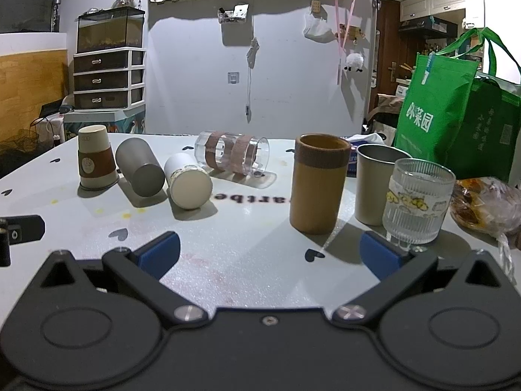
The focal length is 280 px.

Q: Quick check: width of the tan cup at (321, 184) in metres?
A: 0.068 metres
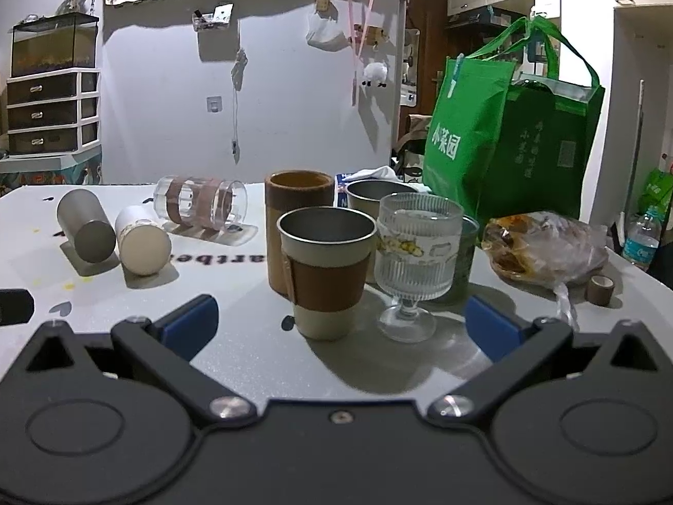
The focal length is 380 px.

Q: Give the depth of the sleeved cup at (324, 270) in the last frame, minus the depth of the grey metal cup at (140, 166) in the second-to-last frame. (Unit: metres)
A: -0.107 metres
